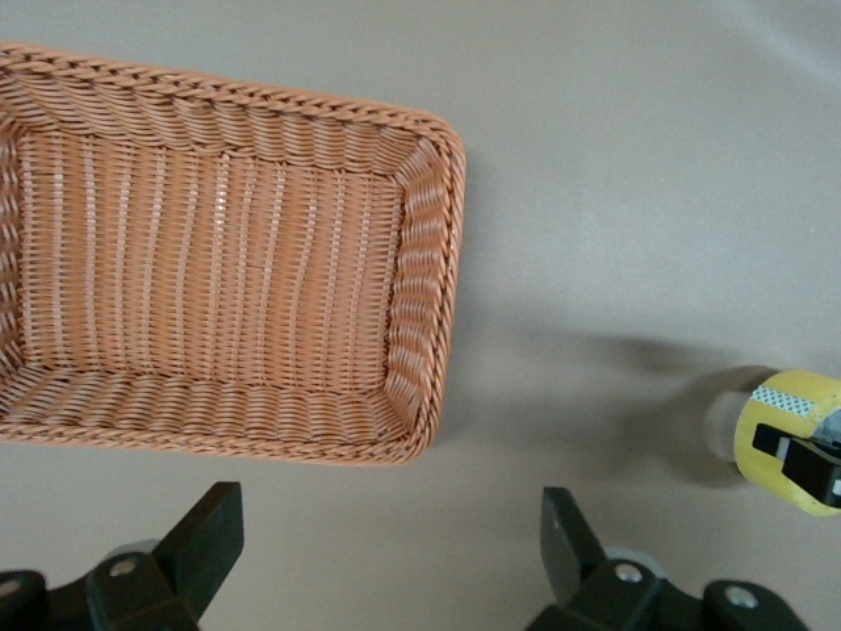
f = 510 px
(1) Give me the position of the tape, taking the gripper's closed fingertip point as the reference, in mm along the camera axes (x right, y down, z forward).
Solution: 297, 35, 249
